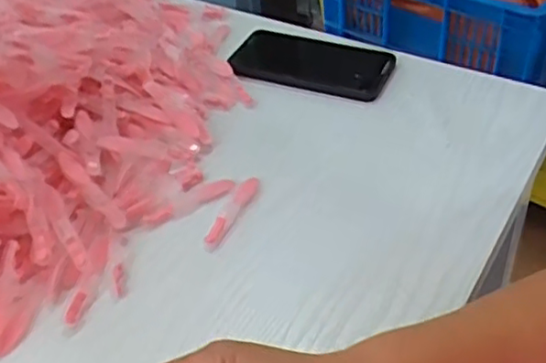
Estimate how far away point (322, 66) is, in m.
0.637
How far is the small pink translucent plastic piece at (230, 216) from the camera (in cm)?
50.0
